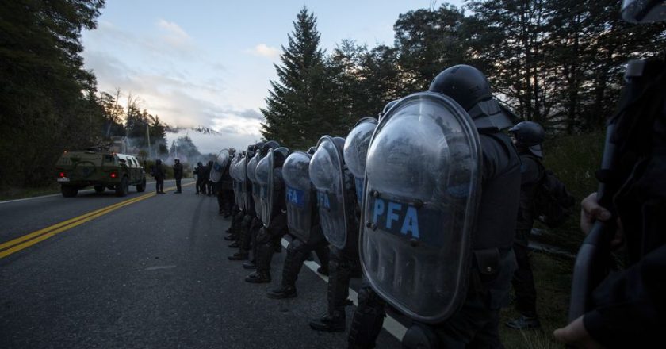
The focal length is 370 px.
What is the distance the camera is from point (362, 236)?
1.85m

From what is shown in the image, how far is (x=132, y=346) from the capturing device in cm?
270

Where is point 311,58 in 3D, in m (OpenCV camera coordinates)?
(-1.78, -9.46, 29.78)

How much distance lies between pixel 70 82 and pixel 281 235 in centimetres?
1735

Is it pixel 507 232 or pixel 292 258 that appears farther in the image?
pixel 292 258

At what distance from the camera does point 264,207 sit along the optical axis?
4.21 metres

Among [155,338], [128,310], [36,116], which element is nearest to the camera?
[155,338]

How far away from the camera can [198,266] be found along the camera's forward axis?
192 inches

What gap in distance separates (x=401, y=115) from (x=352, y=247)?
1.48m

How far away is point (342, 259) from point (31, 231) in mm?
6843

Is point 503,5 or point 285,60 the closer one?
point 503,5

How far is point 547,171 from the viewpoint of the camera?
11.1 feet

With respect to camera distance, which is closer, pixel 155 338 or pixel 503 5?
pixel 155 338

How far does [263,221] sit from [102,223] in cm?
567

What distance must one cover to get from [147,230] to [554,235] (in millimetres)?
7039

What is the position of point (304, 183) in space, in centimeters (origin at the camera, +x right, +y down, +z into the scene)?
(-26, 9, 343)

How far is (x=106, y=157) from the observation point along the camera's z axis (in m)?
13.9

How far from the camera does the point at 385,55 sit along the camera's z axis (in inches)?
696

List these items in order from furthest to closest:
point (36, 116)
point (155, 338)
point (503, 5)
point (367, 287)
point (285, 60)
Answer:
point (285, 60), point (36, 116), point (503, 5), point (155, 338), point (367, 287)

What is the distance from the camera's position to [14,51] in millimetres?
13711

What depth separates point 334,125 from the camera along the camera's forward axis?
1934 centimetres

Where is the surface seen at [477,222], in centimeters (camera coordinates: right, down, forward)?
(59, 20, 149)

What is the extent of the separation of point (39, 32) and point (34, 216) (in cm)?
1045
